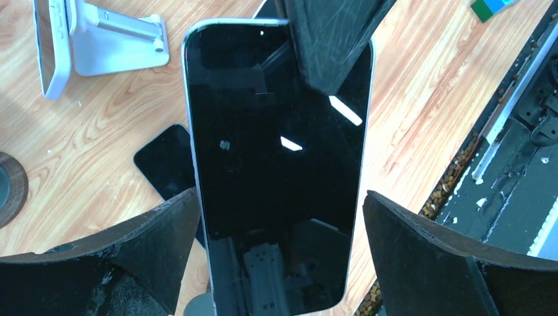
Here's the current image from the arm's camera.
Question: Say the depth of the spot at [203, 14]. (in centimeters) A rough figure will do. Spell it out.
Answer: thirty-seven centimetres

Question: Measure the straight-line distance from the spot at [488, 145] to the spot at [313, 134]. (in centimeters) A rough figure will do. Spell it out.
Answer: thirty-seven centimetres

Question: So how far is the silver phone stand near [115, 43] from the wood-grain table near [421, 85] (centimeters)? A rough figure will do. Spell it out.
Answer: thirty-nine centimetres

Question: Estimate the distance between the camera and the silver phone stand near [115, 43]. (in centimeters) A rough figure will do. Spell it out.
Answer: thirty-four centimetres

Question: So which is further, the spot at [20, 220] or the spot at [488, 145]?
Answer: the spot at [488, 145]

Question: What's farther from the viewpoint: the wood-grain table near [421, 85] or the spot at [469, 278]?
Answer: the wood-grain table near [421, 85]

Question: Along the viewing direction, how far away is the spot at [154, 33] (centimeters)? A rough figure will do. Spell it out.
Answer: thirty-three centimetres

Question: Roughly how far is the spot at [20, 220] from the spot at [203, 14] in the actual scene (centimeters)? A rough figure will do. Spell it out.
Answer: thirty-two centimetres

